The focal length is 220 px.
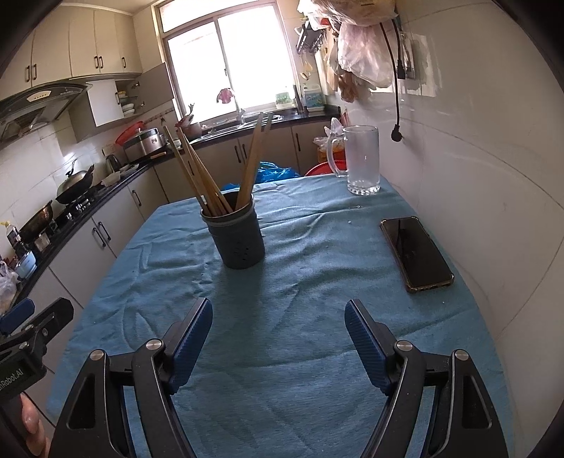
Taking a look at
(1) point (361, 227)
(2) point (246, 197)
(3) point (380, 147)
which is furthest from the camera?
(3) point (380, 147)

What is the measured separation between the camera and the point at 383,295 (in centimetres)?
25.2

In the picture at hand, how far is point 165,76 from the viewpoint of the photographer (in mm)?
1376

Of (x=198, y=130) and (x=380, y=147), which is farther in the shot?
(x=198, y=130)

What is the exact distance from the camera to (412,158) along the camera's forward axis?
523mm

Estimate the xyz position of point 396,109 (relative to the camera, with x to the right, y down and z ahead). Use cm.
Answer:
(37.9, -43.0, 52.1)

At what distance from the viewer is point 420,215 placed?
55.2 cm

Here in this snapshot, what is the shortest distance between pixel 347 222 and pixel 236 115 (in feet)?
6.158

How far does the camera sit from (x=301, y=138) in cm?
132.1

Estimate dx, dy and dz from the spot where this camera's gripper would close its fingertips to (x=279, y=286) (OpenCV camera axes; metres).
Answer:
(0.001, 0.024, 0.173)

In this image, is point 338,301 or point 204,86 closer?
point 338,301

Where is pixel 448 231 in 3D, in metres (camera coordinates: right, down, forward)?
(0.426, -0.029, 0.419)

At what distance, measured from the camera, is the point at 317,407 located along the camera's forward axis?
6.44 inches

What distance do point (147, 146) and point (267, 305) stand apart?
166.3 cm

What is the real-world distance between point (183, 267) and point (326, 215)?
290mm

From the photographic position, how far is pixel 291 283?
301 mm

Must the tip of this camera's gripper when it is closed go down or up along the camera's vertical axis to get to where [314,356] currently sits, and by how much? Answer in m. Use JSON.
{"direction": "down", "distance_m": 0.086}

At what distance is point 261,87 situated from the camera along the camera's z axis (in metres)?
1.590

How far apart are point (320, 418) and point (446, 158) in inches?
21.56

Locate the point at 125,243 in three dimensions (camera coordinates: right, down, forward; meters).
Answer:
(-0.949, 0.000, 1.108)

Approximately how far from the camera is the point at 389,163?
2.296 ft

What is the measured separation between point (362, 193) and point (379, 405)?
1.388 feet

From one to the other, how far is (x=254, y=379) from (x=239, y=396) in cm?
2.7

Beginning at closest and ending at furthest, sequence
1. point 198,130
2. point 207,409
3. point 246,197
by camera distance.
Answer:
point 207,409
point 246,197
point 198,130

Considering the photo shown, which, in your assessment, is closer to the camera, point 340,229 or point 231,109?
point 340,229

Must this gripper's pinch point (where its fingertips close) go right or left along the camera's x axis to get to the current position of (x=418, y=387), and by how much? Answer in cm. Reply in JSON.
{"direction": "right", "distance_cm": 4.5}

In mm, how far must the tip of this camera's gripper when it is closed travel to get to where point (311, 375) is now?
124
